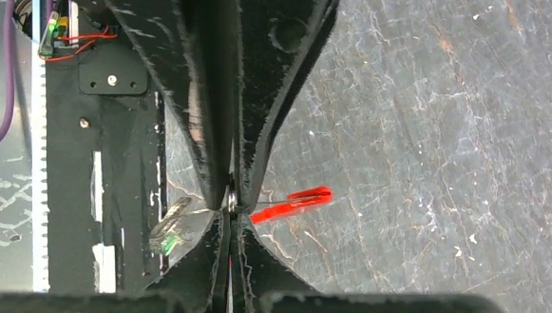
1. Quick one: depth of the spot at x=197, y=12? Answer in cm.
9.8
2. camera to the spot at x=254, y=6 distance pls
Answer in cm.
8.5
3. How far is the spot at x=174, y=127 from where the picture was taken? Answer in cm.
43.1
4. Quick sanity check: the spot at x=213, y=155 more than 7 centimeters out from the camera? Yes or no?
yes
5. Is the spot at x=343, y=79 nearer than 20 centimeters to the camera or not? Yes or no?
no
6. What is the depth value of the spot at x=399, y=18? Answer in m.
0.503
